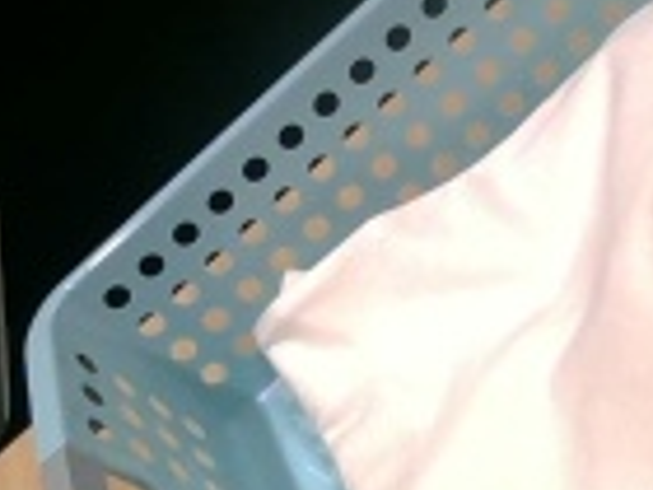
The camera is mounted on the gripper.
depth of the basket located at (347,198): 0.33 meters
dist the spot at pixel (492,30) to the spot at pixel (366,389): 0.12 meters
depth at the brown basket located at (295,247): can't see any brown basket
